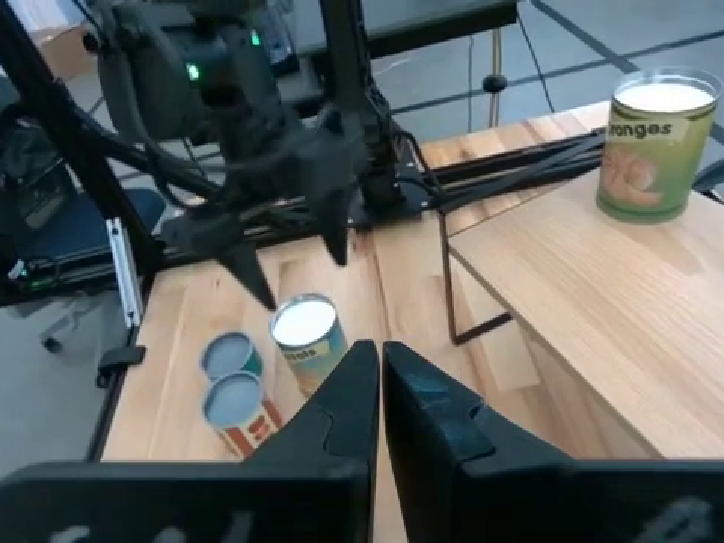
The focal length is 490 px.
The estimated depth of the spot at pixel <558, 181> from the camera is 70.0 centimetres.
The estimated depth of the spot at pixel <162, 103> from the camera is 27.2 centimetres.
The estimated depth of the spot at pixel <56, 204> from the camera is 179.8 centimetres.
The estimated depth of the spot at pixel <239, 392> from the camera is 48.0 centimetres.
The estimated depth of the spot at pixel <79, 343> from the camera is 180.6 centimetres.
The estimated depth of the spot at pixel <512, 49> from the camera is 295.2 centimetres.
